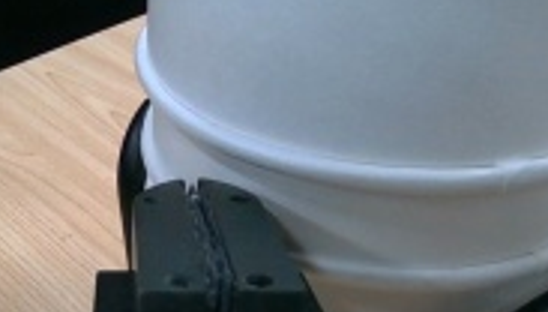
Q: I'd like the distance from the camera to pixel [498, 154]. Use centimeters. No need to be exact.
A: 8 cm
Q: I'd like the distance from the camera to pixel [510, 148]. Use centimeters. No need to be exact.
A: 8 cm
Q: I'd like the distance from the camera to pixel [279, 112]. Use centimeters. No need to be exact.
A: 8 cm
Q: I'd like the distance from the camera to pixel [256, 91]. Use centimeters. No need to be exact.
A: 8 cm
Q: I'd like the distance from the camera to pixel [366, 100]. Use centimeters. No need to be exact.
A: 7 cm
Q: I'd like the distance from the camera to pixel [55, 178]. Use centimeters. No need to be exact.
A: 33 cm
